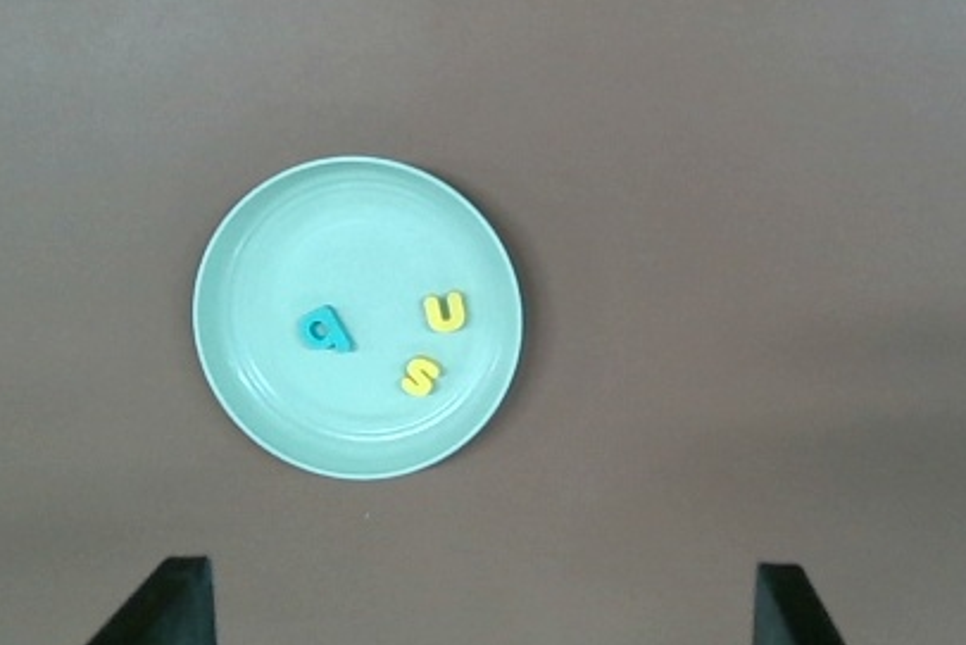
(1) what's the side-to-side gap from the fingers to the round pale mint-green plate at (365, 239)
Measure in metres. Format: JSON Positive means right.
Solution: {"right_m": -0.101}
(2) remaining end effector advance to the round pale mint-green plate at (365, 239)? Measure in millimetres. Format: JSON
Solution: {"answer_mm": 408}
